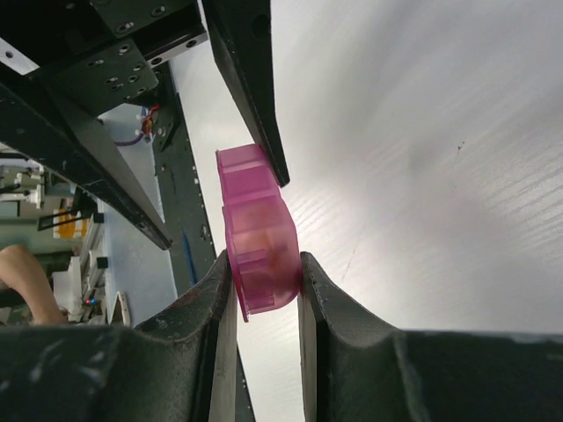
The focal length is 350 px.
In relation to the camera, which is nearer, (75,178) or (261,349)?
(75,178)

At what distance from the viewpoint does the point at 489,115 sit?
0.522 ft

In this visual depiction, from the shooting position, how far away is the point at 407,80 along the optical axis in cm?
19.3

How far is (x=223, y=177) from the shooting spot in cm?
14.7

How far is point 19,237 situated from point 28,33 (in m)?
4.459

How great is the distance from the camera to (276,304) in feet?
0.406

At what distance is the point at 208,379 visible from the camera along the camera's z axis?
67mm

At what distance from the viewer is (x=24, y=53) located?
0.129 meters

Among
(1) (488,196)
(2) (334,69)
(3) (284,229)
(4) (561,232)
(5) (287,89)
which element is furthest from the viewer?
(5) (287,89)

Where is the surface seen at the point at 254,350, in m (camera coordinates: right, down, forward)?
(-0.025, 0.126, 0.317)

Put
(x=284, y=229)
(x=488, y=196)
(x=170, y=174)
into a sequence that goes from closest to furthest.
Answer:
(x=284, y=229), (x=488, y=196), (x=170, y=174)

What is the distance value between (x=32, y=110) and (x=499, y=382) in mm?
141

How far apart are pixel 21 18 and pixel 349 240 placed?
0.193m

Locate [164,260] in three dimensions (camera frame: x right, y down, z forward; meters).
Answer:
(-0.170, 0.068, 0.497)

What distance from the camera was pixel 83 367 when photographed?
1.27 inches

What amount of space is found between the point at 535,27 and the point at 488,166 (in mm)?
60

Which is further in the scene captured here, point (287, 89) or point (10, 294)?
point (10, 294)

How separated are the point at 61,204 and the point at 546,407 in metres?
4.106

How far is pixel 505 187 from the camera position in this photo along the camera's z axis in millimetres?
153

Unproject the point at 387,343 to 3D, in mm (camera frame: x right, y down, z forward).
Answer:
(12, 14, 38)

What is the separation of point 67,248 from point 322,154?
4404mm

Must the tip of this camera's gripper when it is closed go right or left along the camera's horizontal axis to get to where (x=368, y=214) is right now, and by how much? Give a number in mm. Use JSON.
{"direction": "right", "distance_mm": 58}

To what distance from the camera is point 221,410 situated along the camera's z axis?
8.3 centimetres

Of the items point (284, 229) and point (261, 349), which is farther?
point (261, 349)

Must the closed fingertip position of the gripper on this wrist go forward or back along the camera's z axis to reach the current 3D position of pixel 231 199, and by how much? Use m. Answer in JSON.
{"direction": "back", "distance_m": 0.018}

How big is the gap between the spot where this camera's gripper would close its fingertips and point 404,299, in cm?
9.0

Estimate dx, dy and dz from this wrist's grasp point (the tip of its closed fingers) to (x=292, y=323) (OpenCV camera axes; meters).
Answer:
(0.012, 0.067, 0.125)
